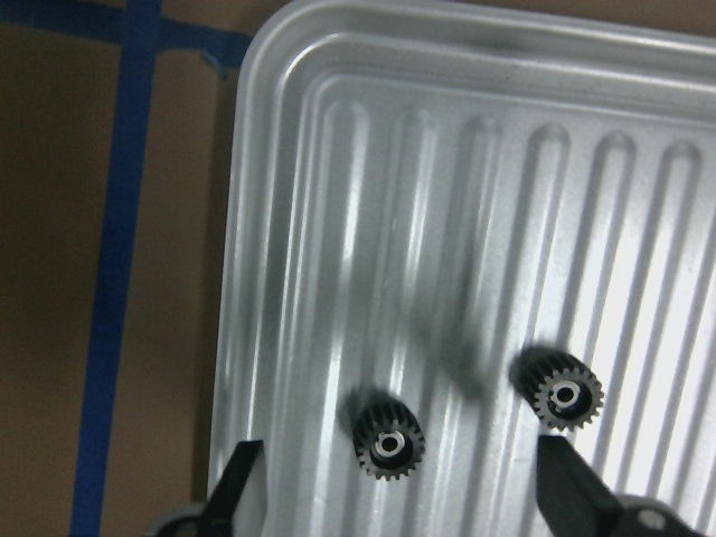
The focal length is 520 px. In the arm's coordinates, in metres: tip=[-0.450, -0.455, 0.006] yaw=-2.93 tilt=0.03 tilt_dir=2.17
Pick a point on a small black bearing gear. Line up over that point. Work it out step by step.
Small black bearing gear: at (388, 441)
Going straight down, the gripper lands at: (399, 459)
Offset right in the picture ≈ -0.003 m
Offset up in the picture ≈ 0.004 m
Picture right, in the arm's axes = (cos(yaw), sin(yaw)) = (cos(-2.93), sin(-2.93)) = (-0.978, -0.210)
Picture up, in the arm's axes = (-sin(yaw), cos(yaw)) = (0.210, -0.978)
Move = offset right × picture right + offset up × picture up = -0.003 × (-0.978, -0.210) + 0.004 × (0.210, -0.978) = (0.004, -0.003) m
New position = tip + move = (-0.450, -0.455) + (0.004, -0.003) = (-0.446, -0.458) m
Distance to move = √(0.004² + (-0.003)²) = 0.005 m
Lined up before moving (within 0.02 m)? 0.005 < 0.02, so yes
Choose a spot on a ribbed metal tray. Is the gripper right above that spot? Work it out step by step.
Ribbed metal tray: at (468, 185)
Going straight down, the gripper lands at: (399, 459)
Offset right in the picture ≈ 0.021 m
Offset up in the picture ≈ 0.083 m
Picture right, in the arm's axes = (cos(yaw), sin(yaw)) = (cos(-2.93), sin(-2.93)) = (-0.978, -0.210)
Picture up, in the arm's axes = (-sin(yaw), cos(yaw)) = (0.210, -0.978)
Move = offset right × picture right + offset up × picture up = 0.021 × (-0.978, -0.210) + 0.083 × (0.210, -0.978) = (-0.003, -0.086) m
New position = tip + move = (-0.450, -0.455) + (-0.003, -0.086) = (-0.453, -0.541) m
Distance to move = √((-0.003)² + (-0.086)²) = 0.086 m
Lined up (within 0.02 m)? 0.086 ≥ 0.02, so no
